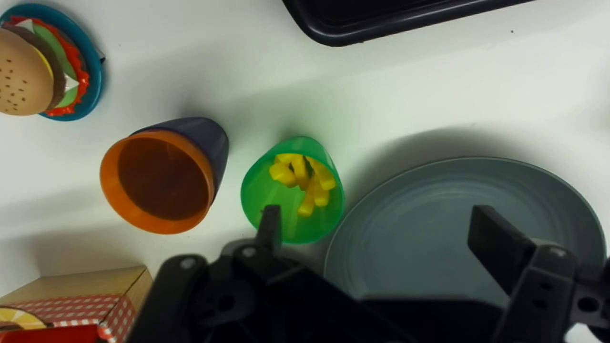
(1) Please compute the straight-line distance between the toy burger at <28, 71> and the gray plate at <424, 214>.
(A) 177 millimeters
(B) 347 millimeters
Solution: B
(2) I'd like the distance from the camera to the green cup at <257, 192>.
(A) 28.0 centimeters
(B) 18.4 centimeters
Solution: A
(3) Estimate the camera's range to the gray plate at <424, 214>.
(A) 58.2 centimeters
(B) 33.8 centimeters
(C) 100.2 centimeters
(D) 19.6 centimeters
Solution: B
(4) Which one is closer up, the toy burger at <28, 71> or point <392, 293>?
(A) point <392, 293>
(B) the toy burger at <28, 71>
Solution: B
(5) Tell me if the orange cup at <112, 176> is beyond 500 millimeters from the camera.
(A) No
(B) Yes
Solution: A
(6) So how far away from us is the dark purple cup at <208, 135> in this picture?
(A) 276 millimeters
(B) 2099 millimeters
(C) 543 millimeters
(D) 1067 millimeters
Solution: A
